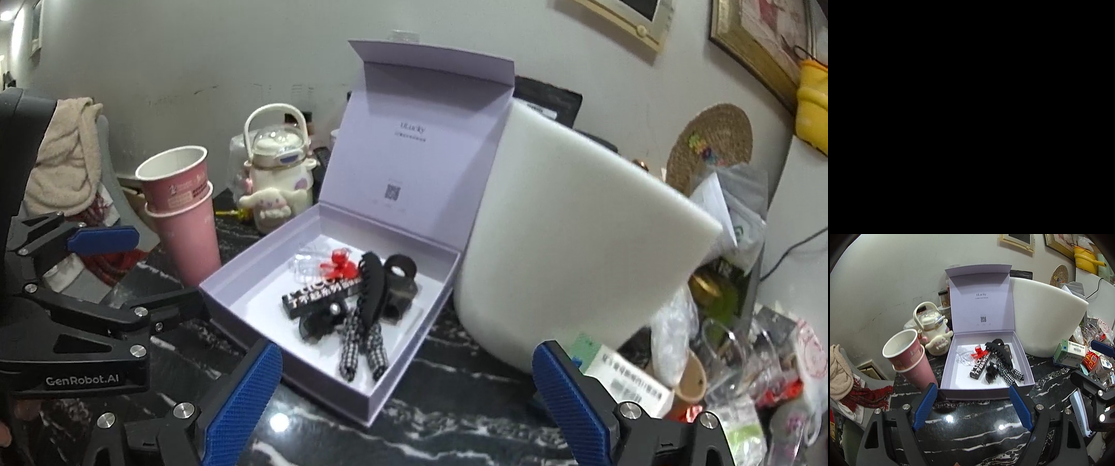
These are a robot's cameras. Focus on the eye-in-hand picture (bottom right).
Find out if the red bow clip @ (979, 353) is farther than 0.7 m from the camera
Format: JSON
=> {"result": false}
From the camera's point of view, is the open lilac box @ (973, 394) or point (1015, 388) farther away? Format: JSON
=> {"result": "open lilac box @ (973, 394)"}
